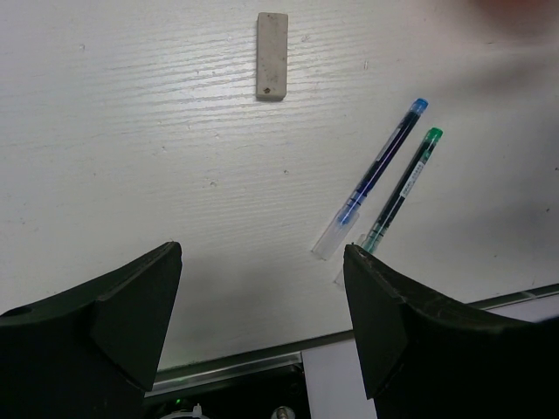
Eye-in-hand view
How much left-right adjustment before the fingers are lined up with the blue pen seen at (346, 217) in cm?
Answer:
Right: 6.0 centimetres.
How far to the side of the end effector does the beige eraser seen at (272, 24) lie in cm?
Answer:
Right: 0.4 centimetres.
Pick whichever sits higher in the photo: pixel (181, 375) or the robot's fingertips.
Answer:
The robot's fingertips.
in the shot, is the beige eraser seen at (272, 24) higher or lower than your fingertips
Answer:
Higher.
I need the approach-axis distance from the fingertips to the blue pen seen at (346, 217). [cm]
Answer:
Roughly 8.1 centimetres.
